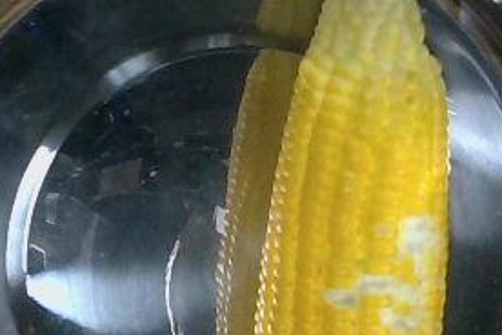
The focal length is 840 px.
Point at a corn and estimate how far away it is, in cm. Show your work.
Location: (357, 224)
Edge pixels: (263, 257), (444, 269)
Size in the image = √((444 − 263)² + (269 − 257)²) = 181 px
True size ≈ 4.7 cm
Depth = focal length × true size / size in the image = 840 × 4.7 / 181 = 21.8 cm
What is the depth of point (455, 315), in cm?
27.2
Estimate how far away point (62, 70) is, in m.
0.242
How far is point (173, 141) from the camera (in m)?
0.260
